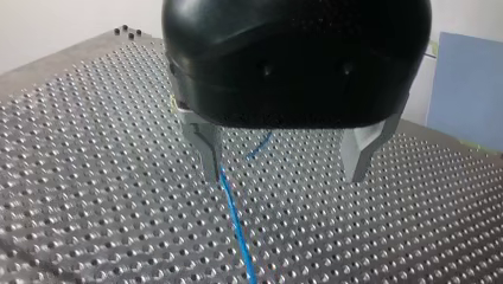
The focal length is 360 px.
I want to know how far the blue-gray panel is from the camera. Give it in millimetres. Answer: The blue-gray panel sits about 897 millimeters away.
